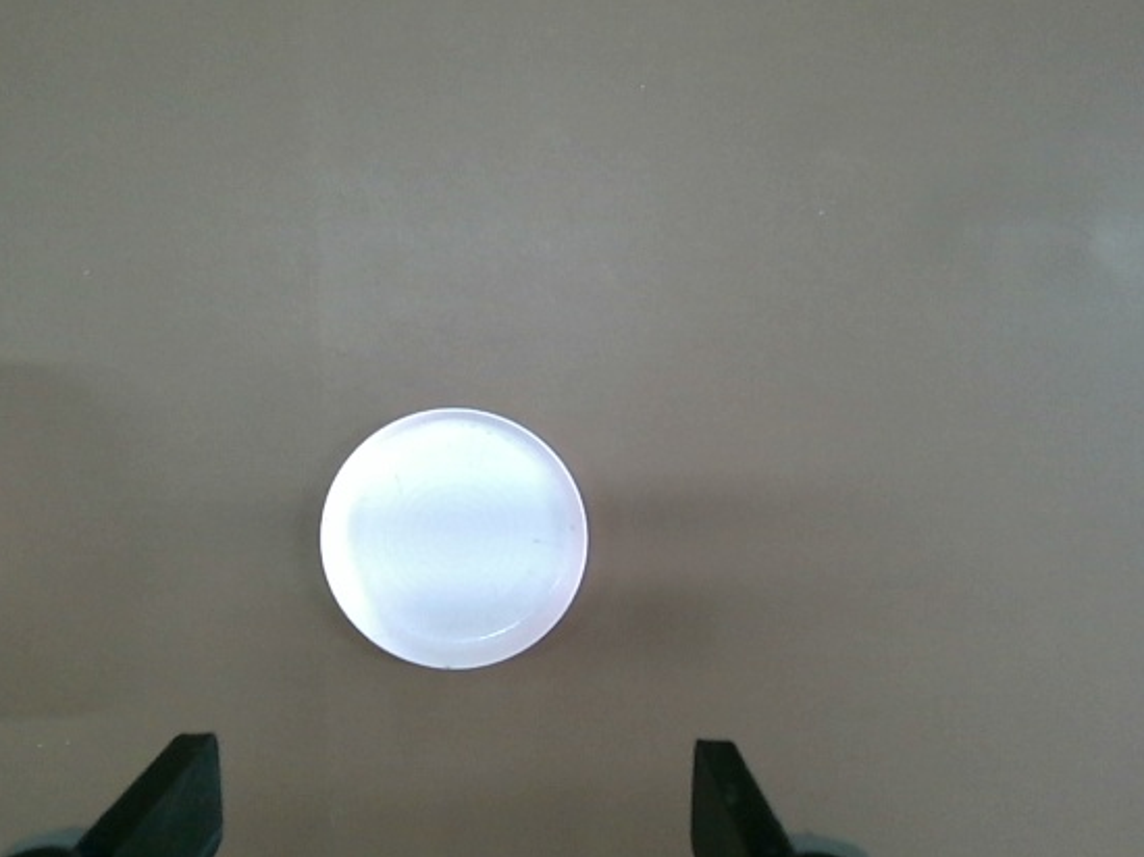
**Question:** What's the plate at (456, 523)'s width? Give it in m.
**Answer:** 0.186m

